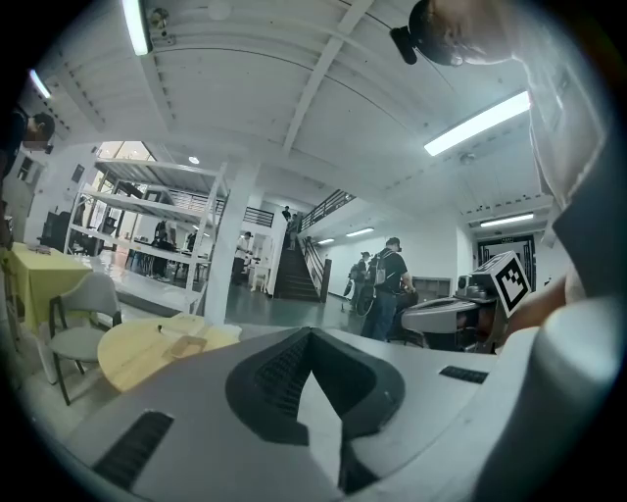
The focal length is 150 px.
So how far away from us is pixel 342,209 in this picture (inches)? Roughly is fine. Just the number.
168
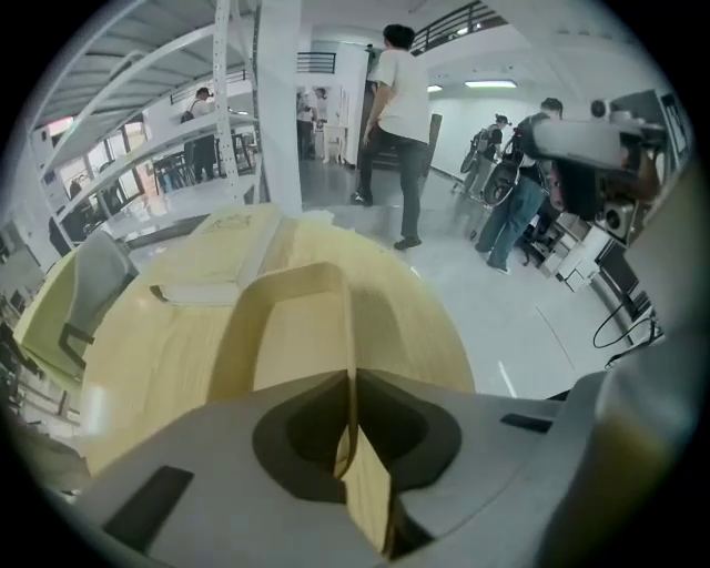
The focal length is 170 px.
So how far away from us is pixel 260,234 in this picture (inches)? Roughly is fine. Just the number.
9
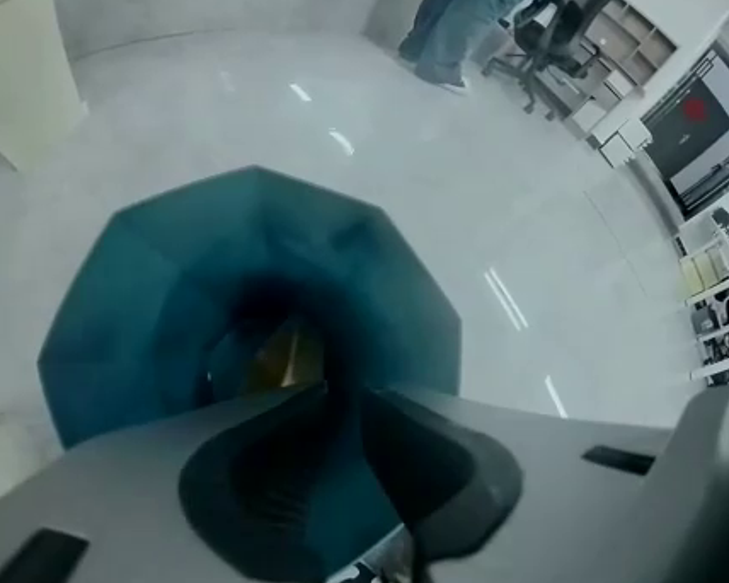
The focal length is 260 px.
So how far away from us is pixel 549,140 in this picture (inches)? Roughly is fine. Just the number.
50
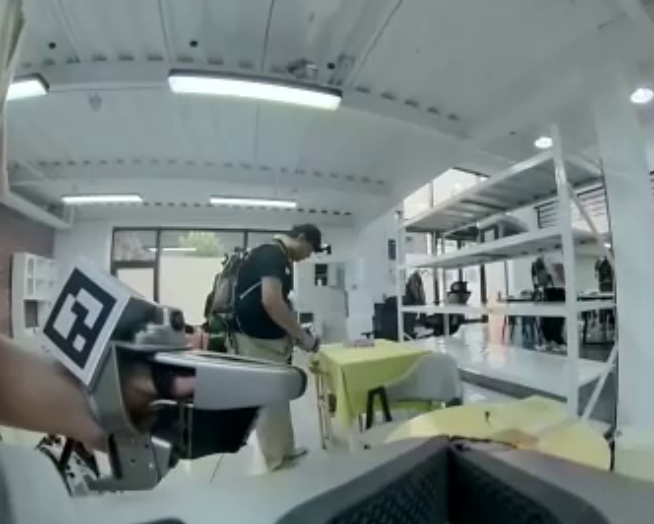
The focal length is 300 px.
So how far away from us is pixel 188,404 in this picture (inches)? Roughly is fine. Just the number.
8
